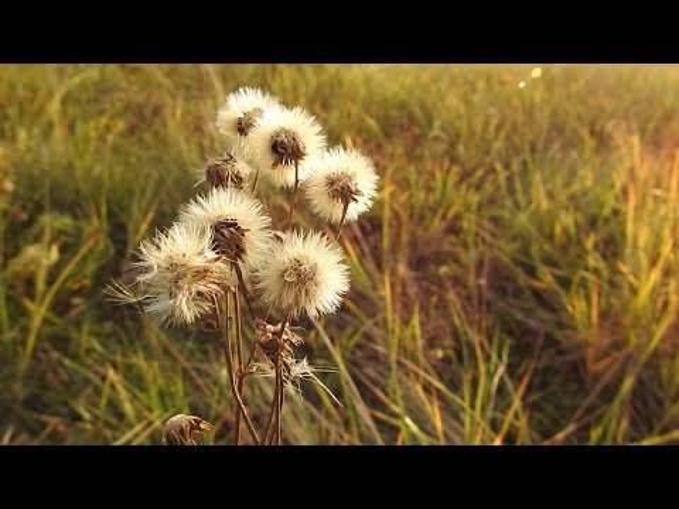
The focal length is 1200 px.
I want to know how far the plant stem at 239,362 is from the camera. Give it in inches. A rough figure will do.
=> 12 inches.
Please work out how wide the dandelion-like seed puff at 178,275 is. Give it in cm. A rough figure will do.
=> 2 centimeters.
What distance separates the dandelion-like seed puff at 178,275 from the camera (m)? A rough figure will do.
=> 0.28 meters.
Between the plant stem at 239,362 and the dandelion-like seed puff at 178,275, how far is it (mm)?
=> 33 millimeters.
